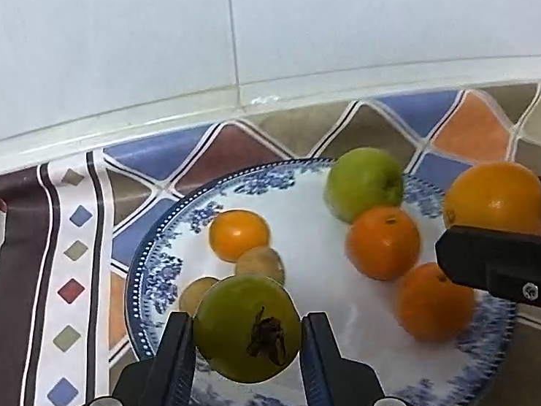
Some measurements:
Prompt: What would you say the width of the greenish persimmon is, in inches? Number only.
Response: 1.1

